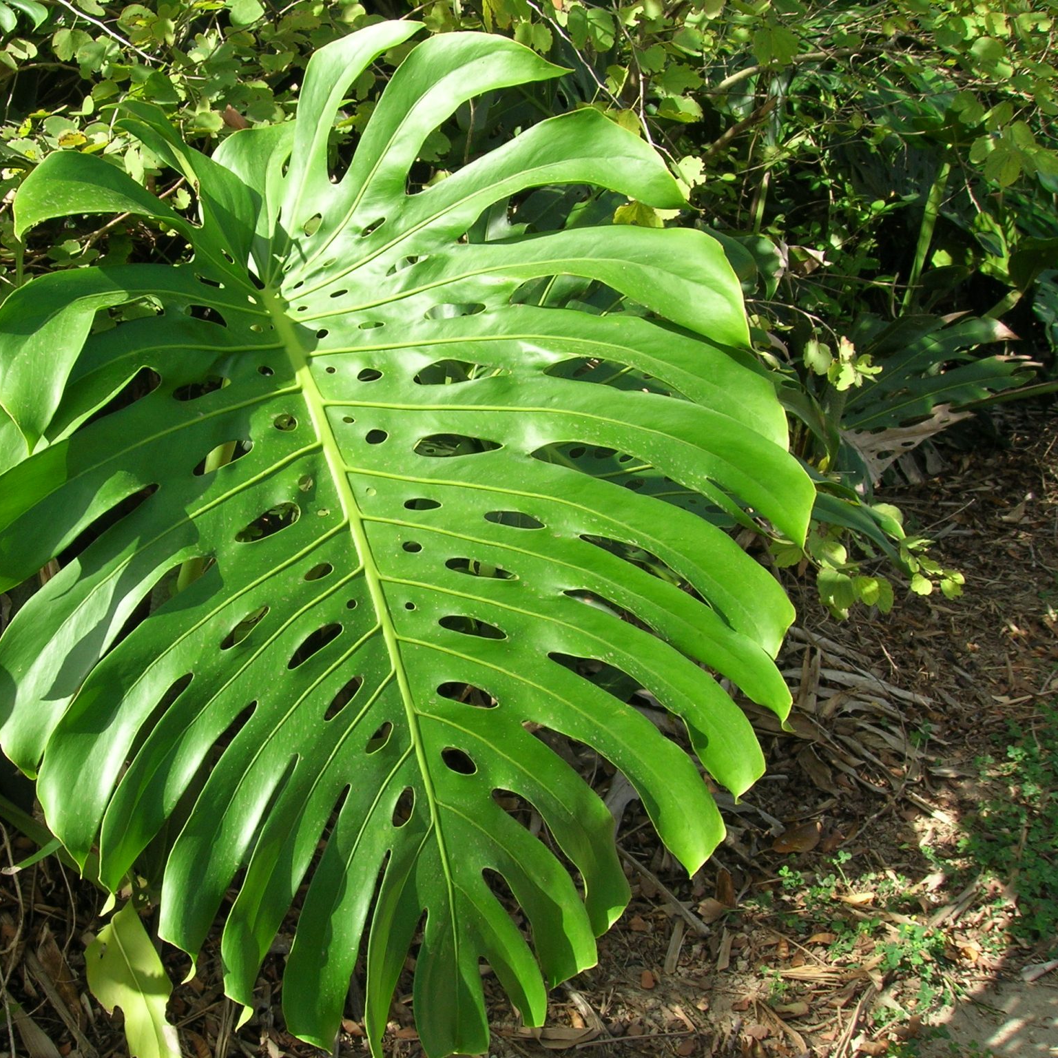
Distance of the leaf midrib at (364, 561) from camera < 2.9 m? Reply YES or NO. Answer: YES.
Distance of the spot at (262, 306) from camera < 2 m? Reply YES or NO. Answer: YES.
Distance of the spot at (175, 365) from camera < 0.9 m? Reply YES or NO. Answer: NO.
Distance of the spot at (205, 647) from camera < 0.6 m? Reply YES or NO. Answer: NO.
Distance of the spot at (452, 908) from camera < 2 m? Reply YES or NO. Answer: YES.
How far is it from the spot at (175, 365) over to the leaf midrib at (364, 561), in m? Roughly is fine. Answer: Best guess: 0.21 m.
